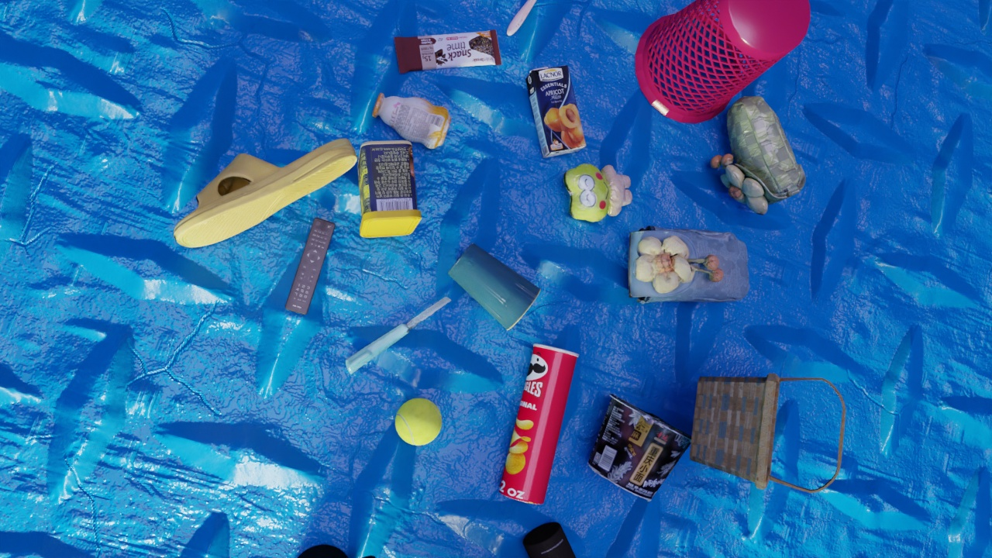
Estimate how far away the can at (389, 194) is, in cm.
97.5
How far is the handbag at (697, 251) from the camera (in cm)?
108.2
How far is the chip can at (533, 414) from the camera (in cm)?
103.6
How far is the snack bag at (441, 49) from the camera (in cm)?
107.0
